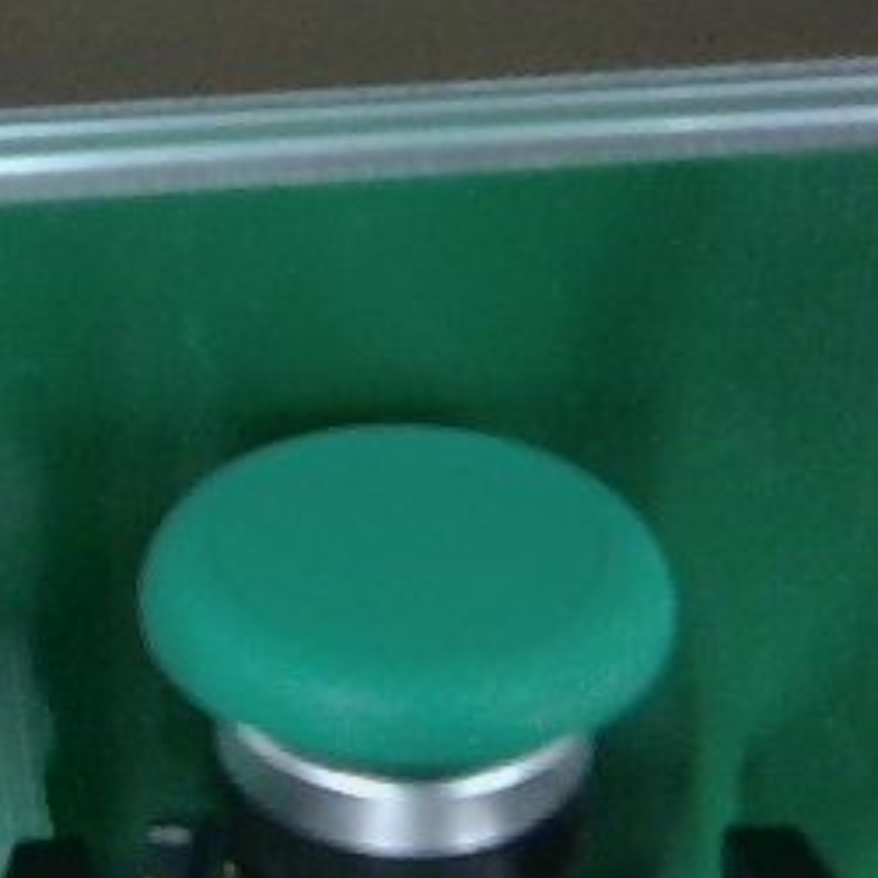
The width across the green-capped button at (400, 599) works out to 1.1 in.
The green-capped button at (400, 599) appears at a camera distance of 5.0 in.
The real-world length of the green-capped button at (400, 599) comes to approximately 1.6 in.
